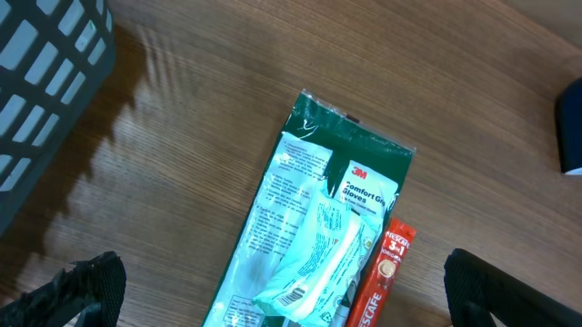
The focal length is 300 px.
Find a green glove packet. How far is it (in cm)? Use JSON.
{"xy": [317, 218], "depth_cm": 25.4}
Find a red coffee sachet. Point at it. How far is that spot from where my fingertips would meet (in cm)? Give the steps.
Where the fingertips would meet: at (288, 268), depth ≈ 9.5 cm
Red coffee sachet: at (382, 278), depth ≈ 29.3 cm
Forward = object depth − fingertip depth = 29.3 − 9.5 = 19.8 cm
Right of the fingertips ≈ 9.2 cm
Down from the fingertips ≈ 8.0 cm
Straight-line distance = √(forward² + right² + down²) = √(19.8² + 9.2² + 8.0²) = 23.3 cm
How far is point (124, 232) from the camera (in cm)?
26.2
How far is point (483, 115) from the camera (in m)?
0.359
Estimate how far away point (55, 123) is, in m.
0.223
